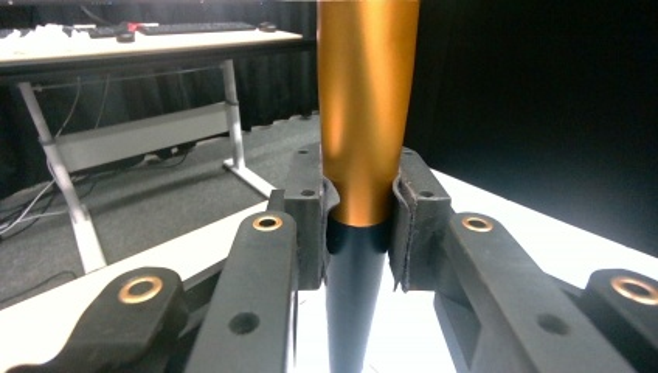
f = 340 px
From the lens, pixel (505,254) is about 67 mm away.
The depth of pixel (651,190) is 399 mm.
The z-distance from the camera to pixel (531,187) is 518 mm.
